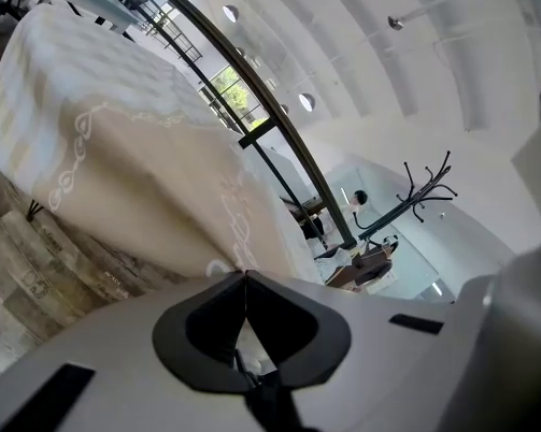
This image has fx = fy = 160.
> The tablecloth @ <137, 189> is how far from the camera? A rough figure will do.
approx. 11 cm
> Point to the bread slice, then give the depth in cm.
The camera can't see the bread slice from here.
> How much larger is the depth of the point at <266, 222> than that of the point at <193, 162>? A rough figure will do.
approx. 16 cm
